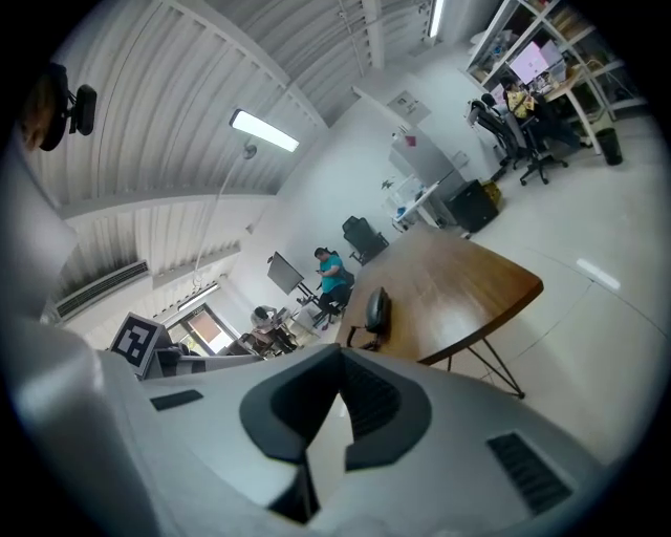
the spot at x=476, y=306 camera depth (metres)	0.23
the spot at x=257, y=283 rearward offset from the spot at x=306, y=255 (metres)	0.67
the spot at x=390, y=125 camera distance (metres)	1.91
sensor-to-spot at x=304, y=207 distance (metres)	2.76
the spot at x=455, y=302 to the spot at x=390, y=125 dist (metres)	2.86
